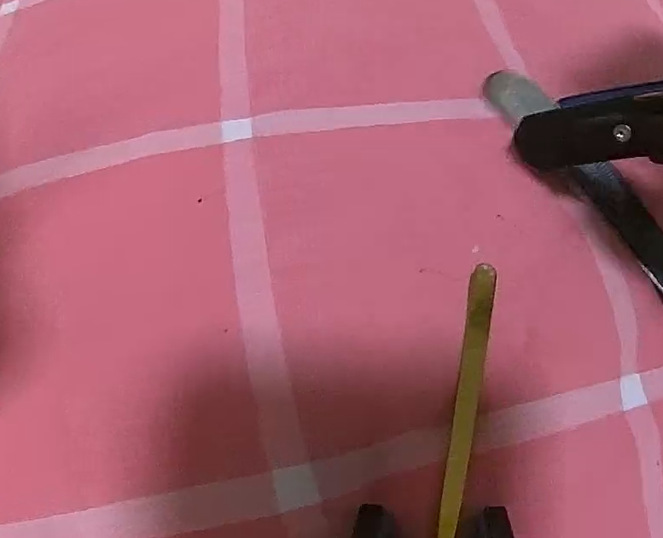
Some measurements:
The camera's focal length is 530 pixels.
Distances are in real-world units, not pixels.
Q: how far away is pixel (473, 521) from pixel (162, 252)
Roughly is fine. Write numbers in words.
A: ten centimetres
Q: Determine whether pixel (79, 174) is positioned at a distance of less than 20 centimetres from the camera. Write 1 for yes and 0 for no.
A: 1
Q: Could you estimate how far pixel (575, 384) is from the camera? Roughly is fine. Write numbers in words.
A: thirteen centimetres
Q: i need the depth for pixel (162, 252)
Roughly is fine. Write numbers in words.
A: fourteen centimetres
